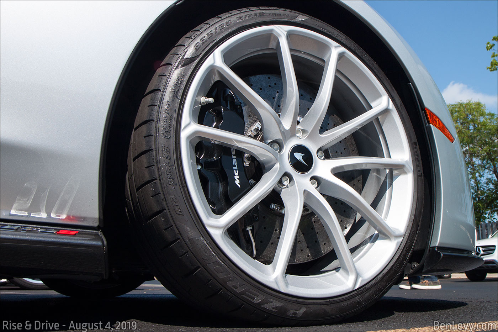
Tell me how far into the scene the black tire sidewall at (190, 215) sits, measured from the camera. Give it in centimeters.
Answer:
89.5 cm
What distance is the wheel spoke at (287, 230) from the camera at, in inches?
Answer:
39.4 in
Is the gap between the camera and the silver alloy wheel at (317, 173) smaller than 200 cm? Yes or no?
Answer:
yes
